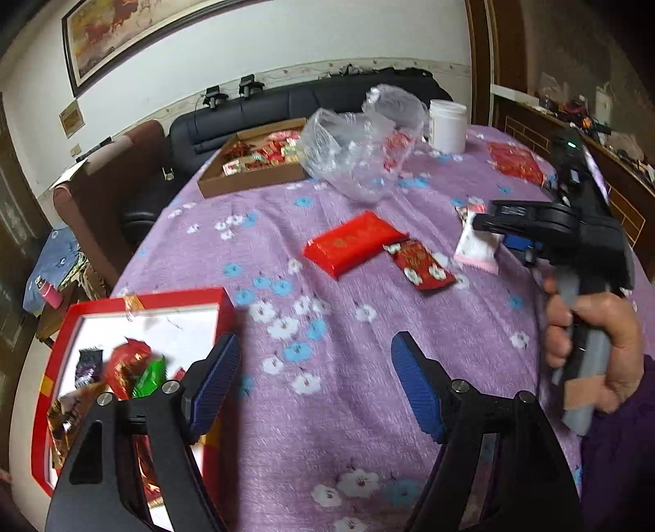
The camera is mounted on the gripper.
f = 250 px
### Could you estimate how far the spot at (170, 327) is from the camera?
From the lens, the spot at (170, 327) is about 22.0 centimetres away.

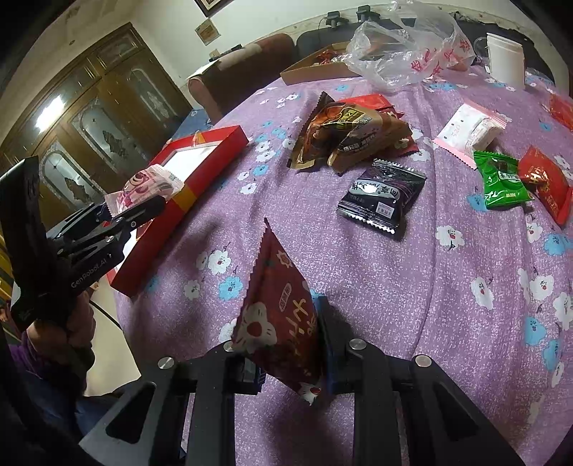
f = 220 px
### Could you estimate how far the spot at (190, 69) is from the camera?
From the lens, the spot at (190, 69) is about 202.2 centimetres away.

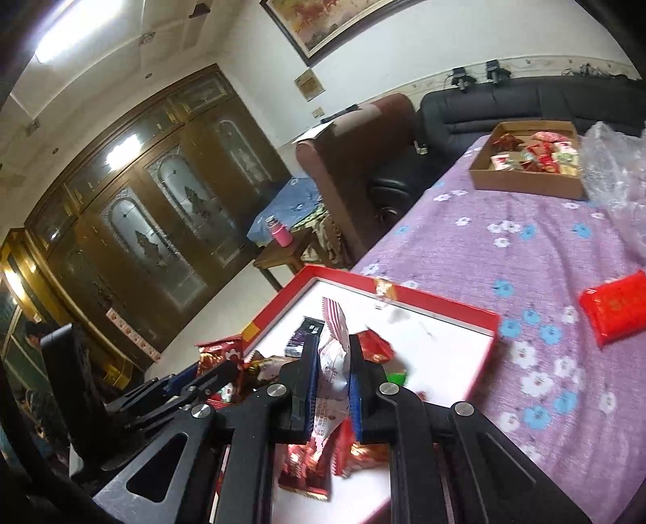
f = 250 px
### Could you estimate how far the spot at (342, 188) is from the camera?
From the lens, the spot at (342, 188) is about 126.5 centimetres away.

